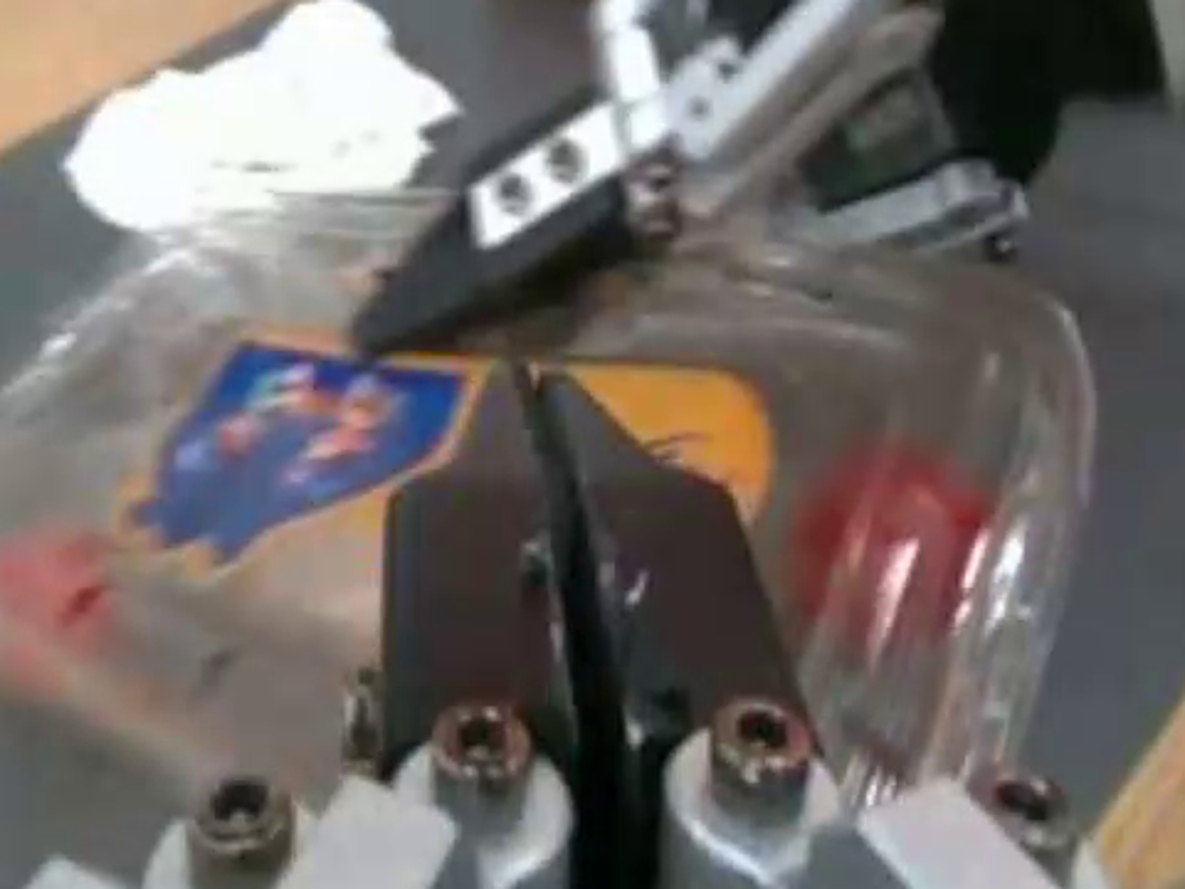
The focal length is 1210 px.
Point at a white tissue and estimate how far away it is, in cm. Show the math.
Location: (322, 112)
Edge pixels: (104, 216), (412, 65)
Size in pixels = sqrt((412 - 104)^2 + (216 - 65)^2) = 343 px
True size: about 10.7 cm
Distance = focal length * true size / size in pixels = 1210 * 10.7 / 343 = 37.7 cm
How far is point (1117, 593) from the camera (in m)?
0.213
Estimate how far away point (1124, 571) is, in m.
0.216
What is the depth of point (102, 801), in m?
0.215
